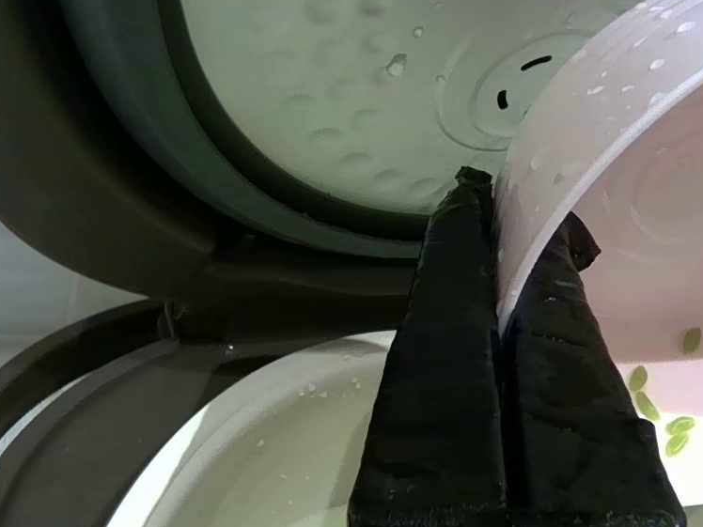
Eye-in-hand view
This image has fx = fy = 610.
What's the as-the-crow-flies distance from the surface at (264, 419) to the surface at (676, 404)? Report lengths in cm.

12.3

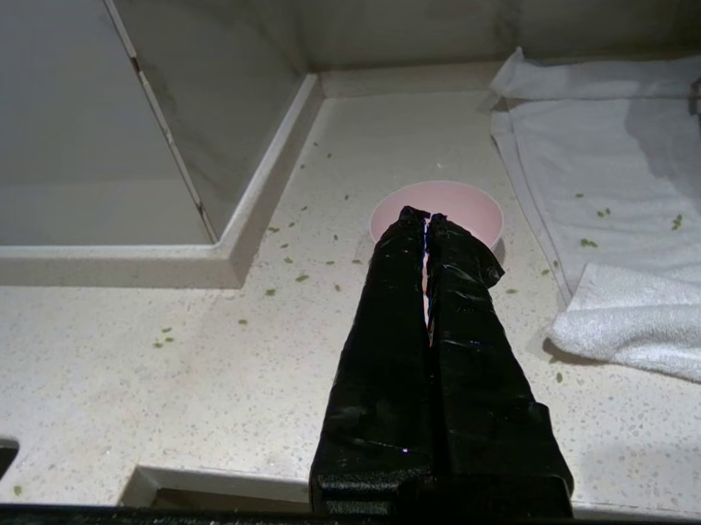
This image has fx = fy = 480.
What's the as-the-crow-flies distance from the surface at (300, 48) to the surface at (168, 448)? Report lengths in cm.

54.7

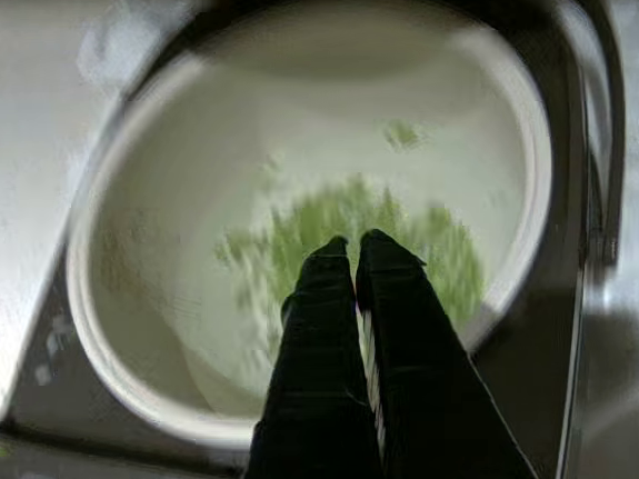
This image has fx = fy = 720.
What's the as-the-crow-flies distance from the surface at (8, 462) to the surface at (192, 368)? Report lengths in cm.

10.6

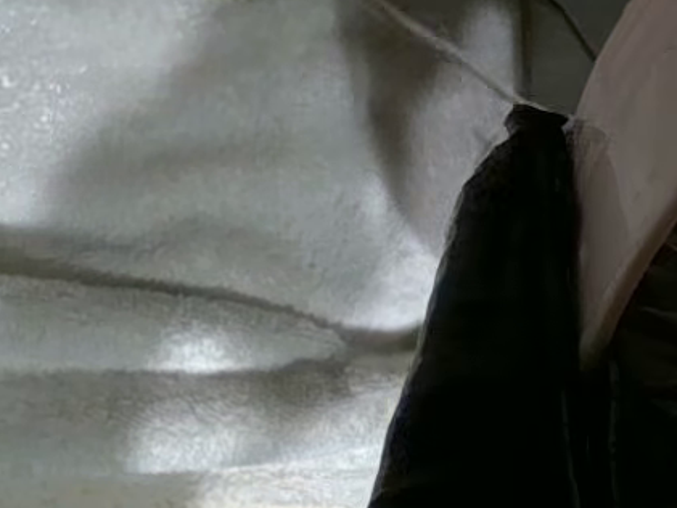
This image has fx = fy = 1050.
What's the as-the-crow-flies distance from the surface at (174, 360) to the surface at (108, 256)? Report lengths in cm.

3.6

